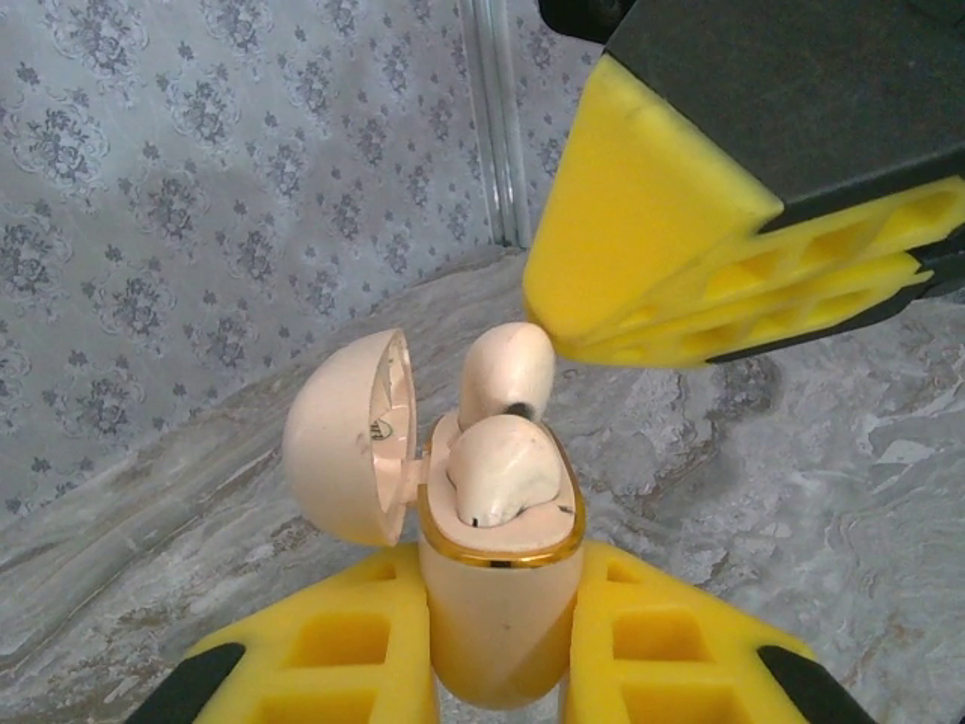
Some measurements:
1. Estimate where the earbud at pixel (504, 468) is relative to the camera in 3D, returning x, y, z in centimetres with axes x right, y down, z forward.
(0.2, 1.3, 7.2)
